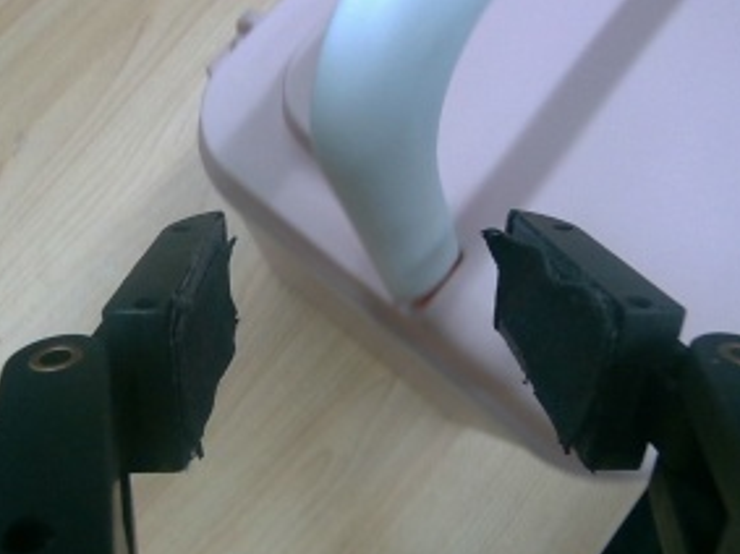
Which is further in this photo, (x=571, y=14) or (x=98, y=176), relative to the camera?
(x=98, y=176)

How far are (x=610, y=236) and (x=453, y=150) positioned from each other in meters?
0.047

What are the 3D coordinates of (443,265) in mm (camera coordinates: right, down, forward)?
(18, -3, 144)

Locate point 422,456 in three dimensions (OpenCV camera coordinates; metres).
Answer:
(0.024, 0.086, 0.275)

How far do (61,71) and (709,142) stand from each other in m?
0.306

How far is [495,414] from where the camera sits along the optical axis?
0.524ft

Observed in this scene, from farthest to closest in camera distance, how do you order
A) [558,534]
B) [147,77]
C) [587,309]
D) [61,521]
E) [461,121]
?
1. [147,77]
2. [558,534]
3. [461,121]
4. [587,309]
5. [61,521]

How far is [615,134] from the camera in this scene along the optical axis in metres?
0.161

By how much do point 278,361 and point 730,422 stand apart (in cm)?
23.1

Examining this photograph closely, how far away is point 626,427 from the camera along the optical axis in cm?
8.5

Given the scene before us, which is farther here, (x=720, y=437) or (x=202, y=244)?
(x=202, y=244)

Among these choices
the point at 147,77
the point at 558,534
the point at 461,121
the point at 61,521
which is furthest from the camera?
the point at 147,77

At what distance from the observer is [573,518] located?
276mm

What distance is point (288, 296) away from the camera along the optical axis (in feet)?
0.929

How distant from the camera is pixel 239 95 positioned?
162 millimetres

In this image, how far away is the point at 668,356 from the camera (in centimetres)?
8.1

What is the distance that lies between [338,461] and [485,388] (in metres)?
0.140

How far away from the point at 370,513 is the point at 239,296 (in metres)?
0.122

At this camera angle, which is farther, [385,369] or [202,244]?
[385,369]

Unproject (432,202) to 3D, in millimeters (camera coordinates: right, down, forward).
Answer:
(13, -15, 118)

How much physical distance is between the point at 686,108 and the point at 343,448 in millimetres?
197

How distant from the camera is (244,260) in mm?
285

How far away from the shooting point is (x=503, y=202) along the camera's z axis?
0.513 ft
